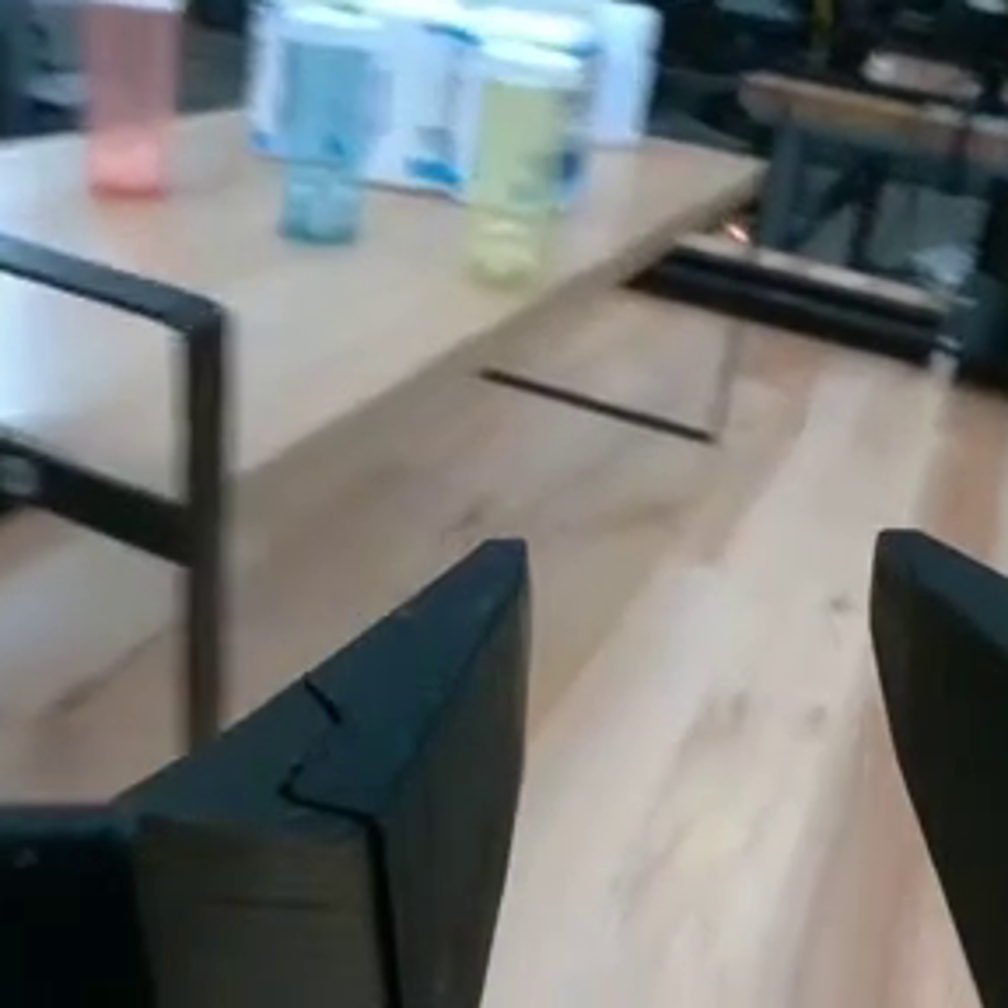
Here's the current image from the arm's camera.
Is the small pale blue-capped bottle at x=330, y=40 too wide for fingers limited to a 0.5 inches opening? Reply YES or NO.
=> YES
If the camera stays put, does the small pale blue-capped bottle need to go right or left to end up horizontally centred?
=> Right
